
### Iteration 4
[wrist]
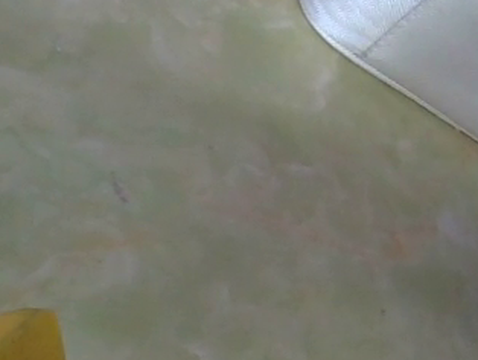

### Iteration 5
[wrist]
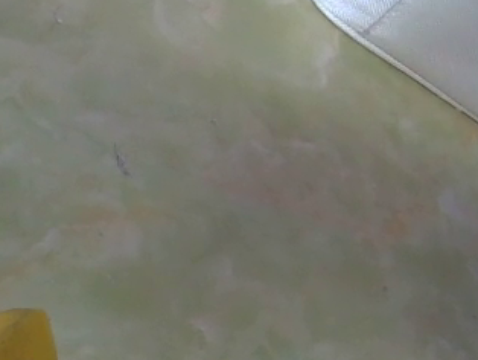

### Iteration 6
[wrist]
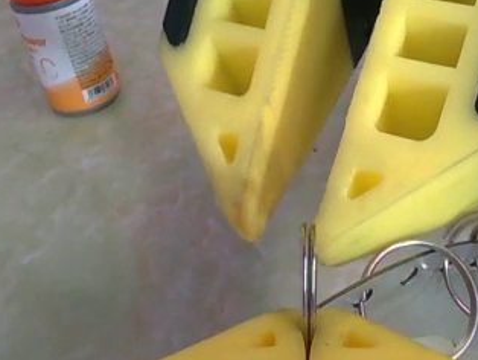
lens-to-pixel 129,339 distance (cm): 29.4
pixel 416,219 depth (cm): 9.9
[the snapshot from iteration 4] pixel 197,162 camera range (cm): 24.8
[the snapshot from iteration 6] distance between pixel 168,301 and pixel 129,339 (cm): 2.5
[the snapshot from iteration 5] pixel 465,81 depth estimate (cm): 31.2
